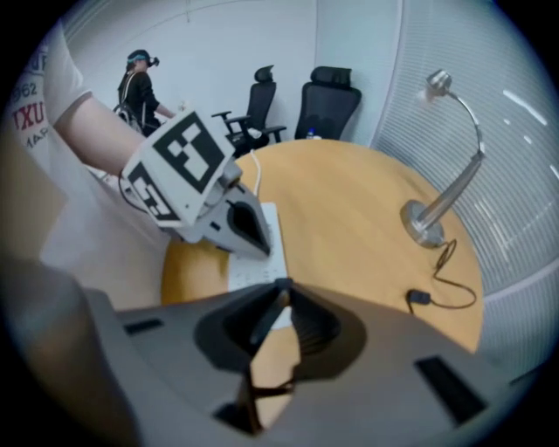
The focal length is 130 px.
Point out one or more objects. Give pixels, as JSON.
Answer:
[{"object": "person", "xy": [141, 83]}]

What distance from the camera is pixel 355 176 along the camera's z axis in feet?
1.271

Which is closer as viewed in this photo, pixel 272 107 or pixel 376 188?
pixel 376 188

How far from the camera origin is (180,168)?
0.072 meters

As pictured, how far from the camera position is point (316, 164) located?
16.54 inches

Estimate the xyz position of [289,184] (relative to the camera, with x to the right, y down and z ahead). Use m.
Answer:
(0.019, -0.099, 0.355)

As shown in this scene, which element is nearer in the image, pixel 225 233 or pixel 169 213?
pixel 169 213

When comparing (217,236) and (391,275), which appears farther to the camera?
(391,275)

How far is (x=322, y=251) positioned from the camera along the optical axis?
243mm

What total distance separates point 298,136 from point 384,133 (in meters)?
0.723

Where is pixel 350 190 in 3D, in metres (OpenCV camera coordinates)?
(0.194, -0.085, 0.345)

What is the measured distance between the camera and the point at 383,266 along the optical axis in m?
0.219

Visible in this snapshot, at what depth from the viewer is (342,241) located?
0.254m

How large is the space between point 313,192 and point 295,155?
20.4 centimetres

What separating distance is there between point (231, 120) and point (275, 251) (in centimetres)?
114.7

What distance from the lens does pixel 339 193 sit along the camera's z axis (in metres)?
0.338

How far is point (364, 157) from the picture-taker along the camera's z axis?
1.557 ft

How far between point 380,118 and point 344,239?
88.2 cm
